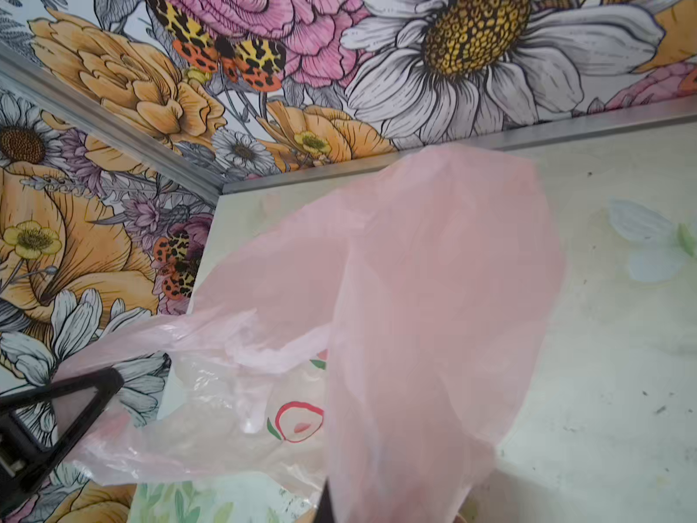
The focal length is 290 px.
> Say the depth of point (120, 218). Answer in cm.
60.7 cm
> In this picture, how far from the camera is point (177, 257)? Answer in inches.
27.5 in
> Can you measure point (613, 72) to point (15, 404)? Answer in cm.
56.9 cm
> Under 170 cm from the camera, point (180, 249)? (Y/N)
Y
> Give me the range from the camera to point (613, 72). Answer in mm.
301 mm
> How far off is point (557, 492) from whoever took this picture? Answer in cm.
25.1 cm
